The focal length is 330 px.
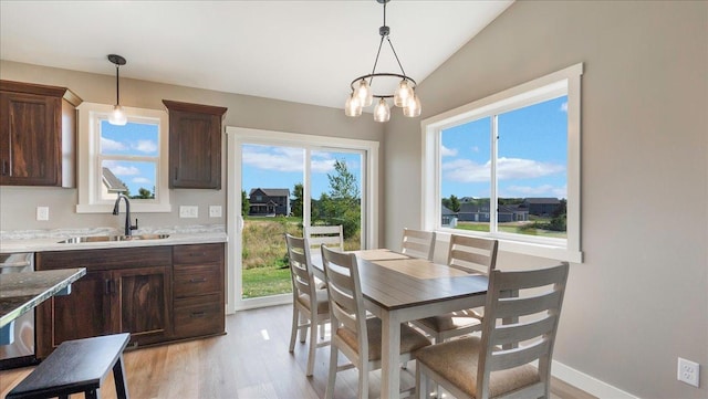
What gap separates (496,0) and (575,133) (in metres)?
1.28

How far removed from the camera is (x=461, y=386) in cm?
141

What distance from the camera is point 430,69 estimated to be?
3.54 m

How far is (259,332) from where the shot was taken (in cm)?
311

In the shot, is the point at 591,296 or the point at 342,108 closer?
the point at 591,296

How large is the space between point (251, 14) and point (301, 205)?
6.85ft

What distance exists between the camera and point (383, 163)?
4.45 meters

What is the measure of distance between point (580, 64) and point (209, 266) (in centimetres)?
328

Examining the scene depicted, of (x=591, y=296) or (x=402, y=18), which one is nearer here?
(x=591, y=296)

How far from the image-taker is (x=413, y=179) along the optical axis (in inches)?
154

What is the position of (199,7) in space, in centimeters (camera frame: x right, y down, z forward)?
(-115, -144, 249)

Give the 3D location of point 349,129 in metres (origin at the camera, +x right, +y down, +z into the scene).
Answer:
(-0.06, -0.89, 4.25)

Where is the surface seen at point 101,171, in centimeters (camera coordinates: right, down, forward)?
(-242, -26, 319)

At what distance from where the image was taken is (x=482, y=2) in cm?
270

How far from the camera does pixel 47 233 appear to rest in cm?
298

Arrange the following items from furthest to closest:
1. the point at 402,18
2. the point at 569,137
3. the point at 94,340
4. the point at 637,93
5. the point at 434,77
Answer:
the point at 434,77 → the point at 402,18 → the point at 569,137 → the point at 637,93 → the point at 94,340

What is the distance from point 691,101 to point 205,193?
3805 mm

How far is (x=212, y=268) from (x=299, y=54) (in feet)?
6.99

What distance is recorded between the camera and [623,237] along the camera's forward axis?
2.04 metres

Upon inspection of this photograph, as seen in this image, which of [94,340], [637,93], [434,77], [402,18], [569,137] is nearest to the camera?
[94,340]

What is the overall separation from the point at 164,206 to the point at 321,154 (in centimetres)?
182

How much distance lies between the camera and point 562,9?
7.74 ft

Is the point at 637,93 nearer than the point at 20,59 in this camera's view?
Yes
